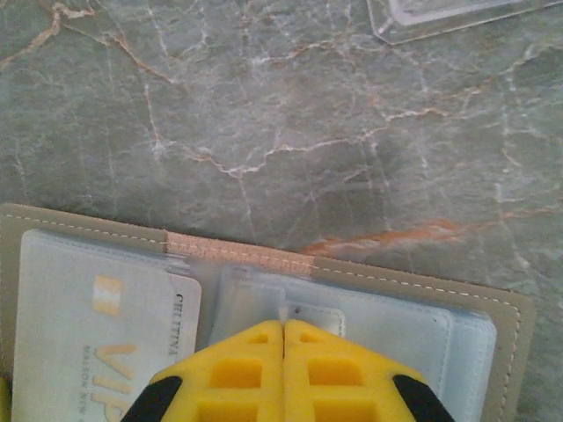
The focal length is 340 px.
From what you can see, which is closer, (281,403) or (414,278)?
(281,403)

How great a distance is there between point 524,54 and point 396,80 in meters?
0.031

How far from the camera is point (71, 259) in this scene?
98mm

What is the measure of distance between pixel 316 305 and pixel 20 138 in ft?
0.361

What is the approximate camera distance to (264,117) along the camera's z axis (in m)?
0.098

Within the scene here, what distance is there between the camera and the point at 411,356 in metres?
0.089

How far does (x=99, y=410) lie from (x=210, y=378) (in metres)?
0.059

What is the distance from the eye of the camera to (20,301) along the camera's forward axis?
0.334 ft

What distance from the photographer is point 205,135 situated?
102 mm

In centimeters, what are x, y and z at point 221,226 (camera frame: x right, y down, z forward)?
(-1.9, 0.5, 10.3)

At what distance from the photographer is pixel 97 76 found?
106 mm

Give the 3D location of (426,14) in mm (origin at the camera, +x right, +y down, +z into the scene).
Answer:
(37, -51, 89)

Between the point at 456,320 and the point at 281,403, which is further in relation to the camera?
the point at 456,320

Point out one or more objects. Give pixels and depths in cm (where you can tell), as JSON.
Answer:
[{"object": "holder", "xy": [505, 307], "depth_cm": 9.1}, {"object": "clear plastic stand", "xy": [457, 13]}, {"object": "clear sleeves", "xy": [413, 331]}]

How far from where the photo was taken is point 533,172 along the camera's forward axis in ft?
0.287

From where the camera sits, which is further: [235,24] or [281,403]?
[235,24]

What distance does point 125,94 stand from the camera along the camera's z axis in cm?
10.5

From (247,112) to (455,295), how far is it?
0.077 meters
